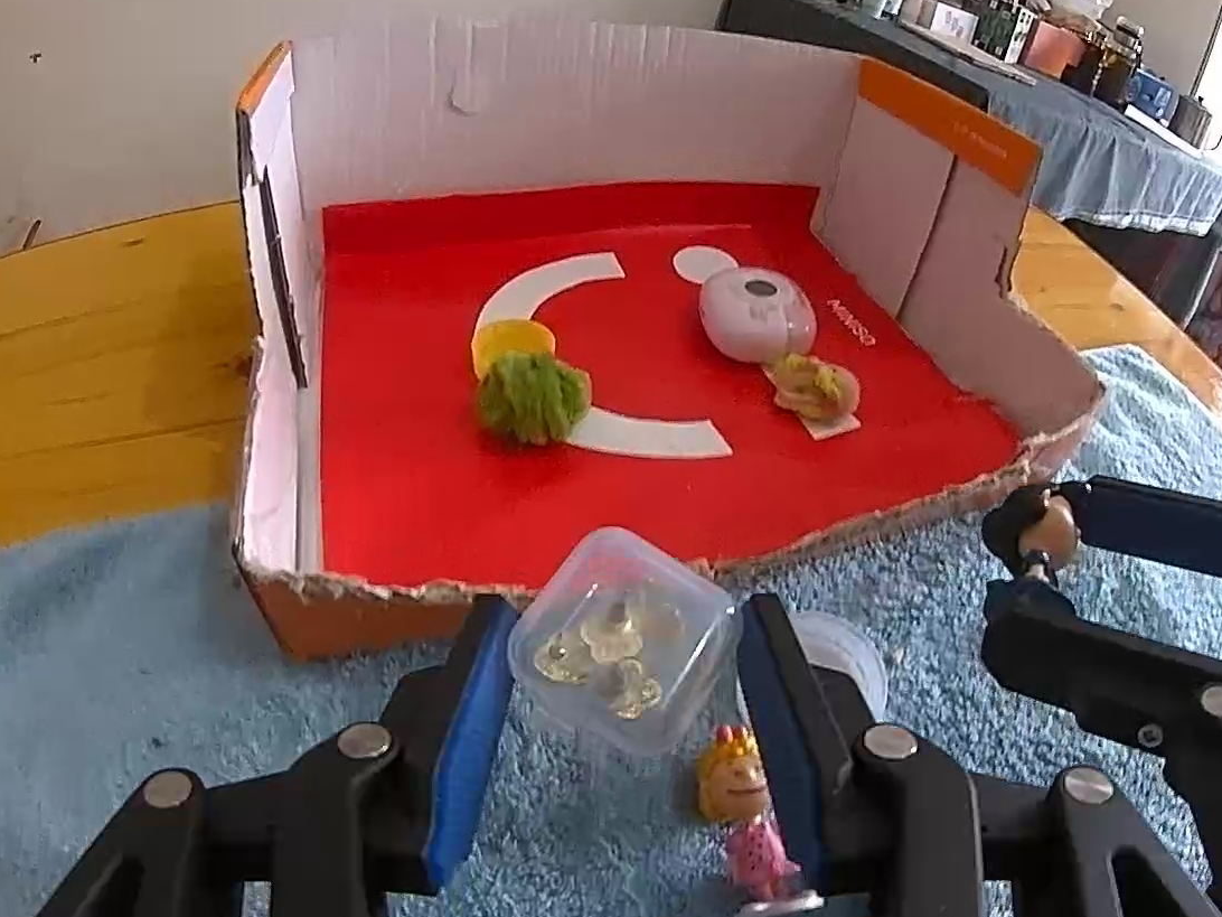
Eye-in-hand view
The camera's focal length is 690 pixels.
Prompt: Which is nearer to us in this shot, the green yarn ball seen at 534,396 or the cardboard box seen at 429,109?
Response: green yarn ball

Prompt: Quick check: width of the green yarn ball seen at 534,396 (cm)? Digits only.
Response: 3.5

